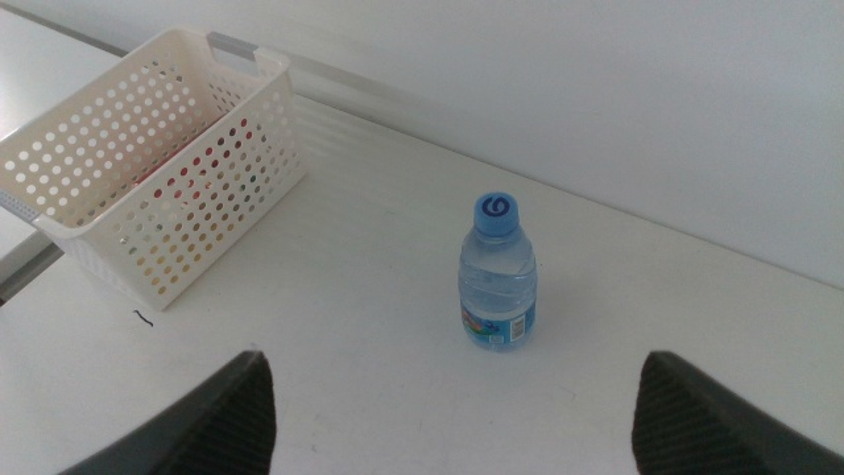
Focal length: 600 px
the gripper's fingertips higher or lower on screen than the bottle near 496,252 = lower
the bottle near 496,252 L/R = right
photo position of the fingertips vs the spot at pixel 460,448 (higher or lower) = higher
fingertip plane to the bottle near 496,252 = 30.1 centimetres
